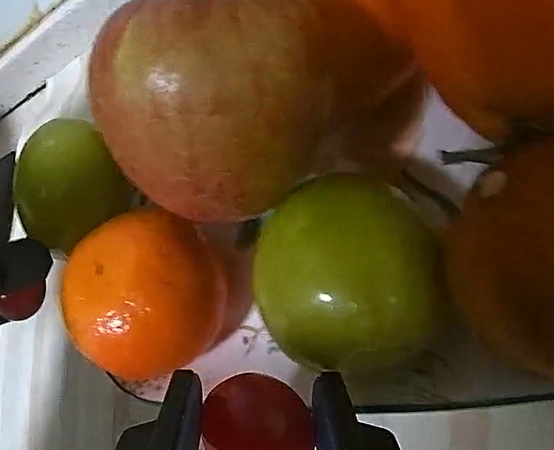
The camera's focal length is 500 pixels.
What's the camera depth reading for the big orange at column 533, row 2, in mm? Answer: ~89 millimetres.
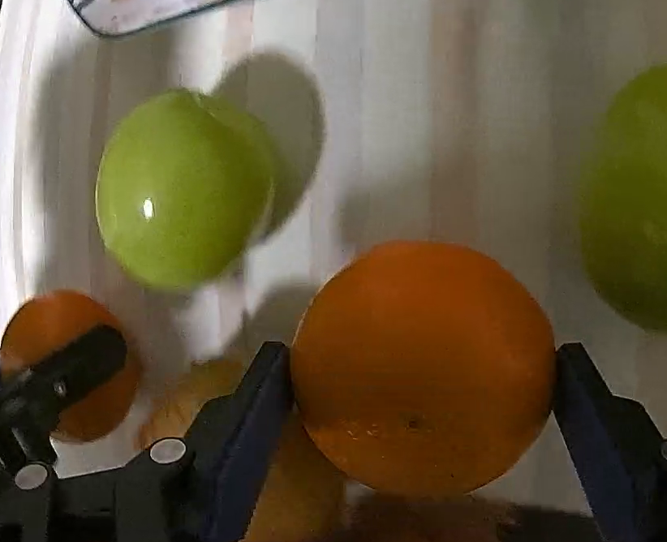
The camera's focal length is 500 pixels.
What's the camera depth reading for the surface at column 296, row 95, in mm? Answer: ~158 millimetres.
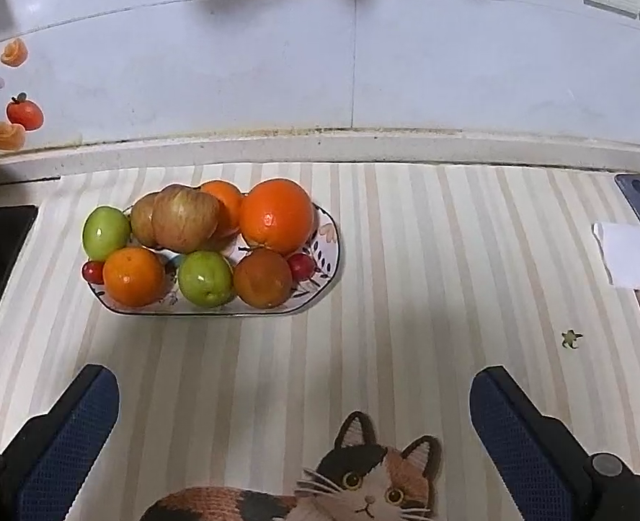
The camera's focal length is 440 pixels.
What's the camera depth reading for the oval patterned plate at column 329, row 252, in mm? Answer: ~464 millimetres.
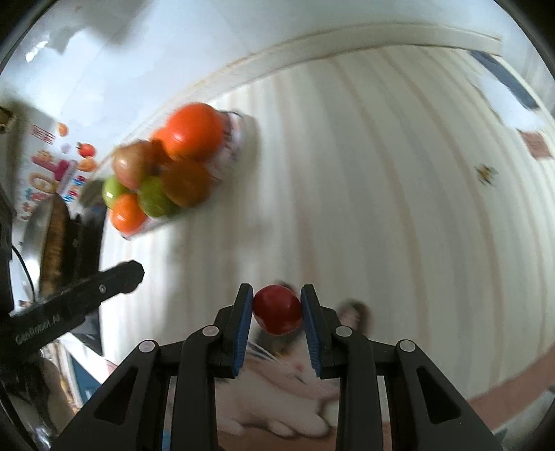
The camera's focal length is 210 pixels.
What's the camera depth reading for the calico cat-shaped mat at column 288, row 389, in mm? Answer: ~171 millimetres.
